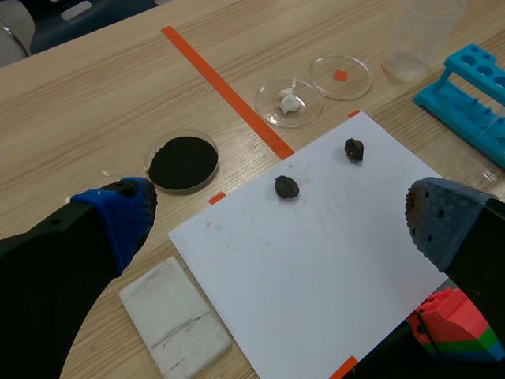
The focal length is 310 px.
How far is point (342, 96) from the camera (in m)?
0.431
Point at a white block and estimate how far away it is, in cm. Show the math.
Pixel: (175, 327)
Endpoints: (144, 341), (204, 301)
Size in the image = sqrt((204 - 144)**2 + (341 - 301)**2) = 72 px
Physical size ~ 6.1 cm
Depth = focal length * physical size / size in the image = 310 * 6.1 / 72 = 26.3 cm
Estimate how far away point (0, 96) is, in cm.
43.6
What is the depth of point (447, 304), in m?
0.254
